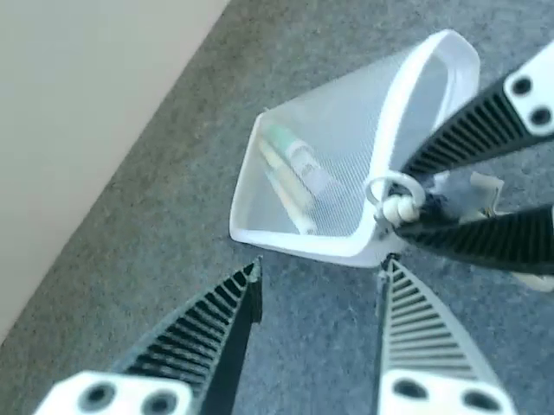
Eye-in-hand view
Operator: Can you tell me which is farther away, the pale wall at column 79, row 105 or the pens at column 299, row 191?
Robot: pale wall
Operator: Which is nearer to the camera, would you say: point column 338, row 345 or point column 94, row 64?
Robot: point column 338, row 345
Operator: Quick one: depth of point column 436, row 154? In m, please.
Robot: 0.149
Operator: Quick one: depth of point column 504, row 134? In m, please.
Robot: 0.130
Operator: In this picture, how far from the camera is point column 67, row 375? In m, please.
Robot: 0.430
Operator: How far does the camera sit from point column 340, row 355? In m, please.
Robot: 0.288
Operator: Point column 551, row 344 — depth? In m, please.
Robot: 0.228
